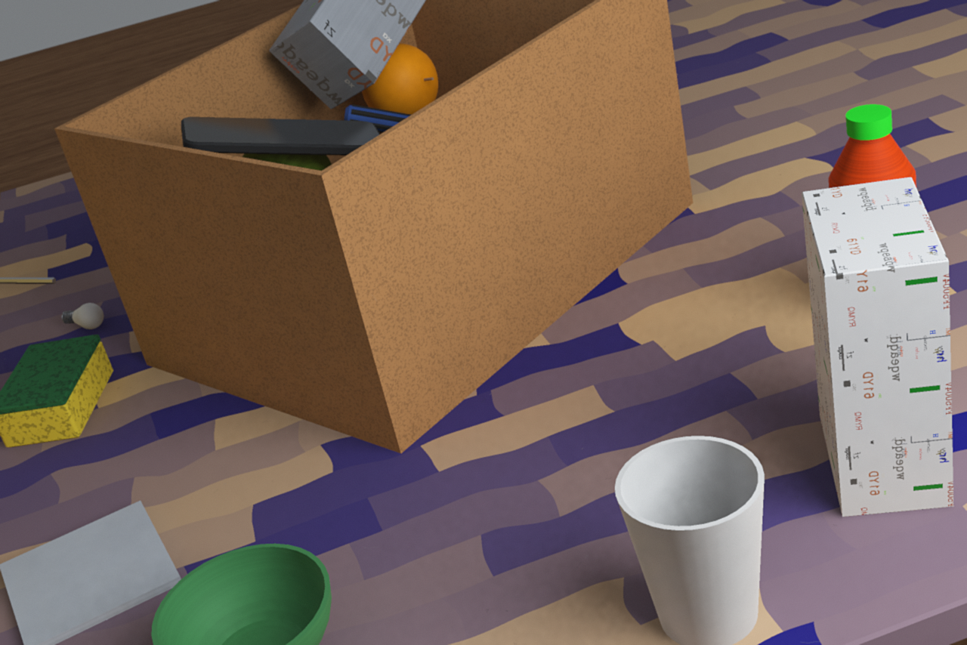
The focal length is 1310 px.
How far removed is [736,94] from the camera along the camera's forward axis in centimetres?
136.3

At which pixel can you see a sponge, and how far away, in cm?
(53,390), 103.0 cm

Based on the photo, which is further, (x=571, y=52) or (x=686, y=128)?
(x=686, y=128)

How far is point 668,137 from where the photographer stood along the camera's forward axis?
3.674ft

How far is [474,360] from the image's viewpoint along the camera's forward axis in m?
0.97

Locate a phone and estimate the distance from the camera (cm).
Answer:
(276, 135), 99.5 cm

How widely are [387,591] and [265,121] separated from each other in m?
0.41

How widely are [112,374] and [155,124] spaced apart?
21.7cm

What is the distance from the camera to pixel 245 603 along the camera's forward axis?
0.80 meters

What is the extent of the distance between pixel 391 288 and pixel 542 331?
0.18 metres

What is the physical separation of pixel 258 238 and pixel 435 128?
0.471 ft

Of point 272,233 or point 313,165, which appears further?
point 313,165

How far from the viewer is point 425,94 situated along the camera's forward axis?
117.1 cm

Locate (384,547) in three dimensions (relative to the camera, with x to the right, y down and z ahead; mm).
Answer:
(-64, 145, 844)

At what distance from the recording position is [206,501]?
927mm

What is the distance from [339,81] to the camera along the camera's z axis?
1119 mm

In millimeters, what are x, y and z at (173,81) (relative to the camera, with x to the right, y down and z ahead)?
(-255, -198, 1075)

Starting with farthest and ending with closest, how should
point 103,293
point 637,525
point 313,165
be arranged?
point 103,293 → point 313,165 → point 637,525

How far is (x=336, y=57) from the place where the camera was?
1.10 m
